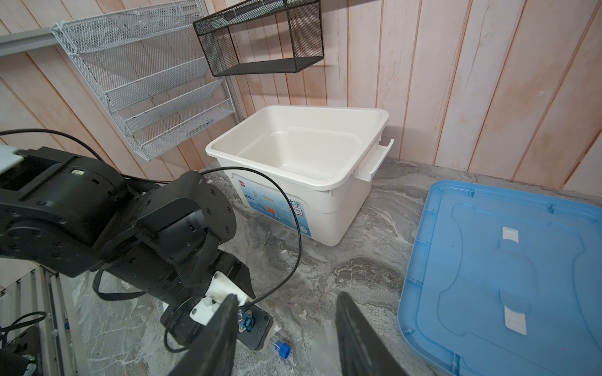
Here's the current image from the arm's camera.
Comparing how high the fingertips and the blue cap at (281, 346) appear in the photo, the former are higher.
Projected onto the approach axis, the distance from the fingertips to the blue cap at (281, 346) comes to 0.105m.
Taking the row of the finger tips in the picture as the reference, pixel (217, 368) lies below it.
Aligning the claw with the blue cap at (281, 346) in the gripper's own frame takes 0.005m left and 0.236m down.
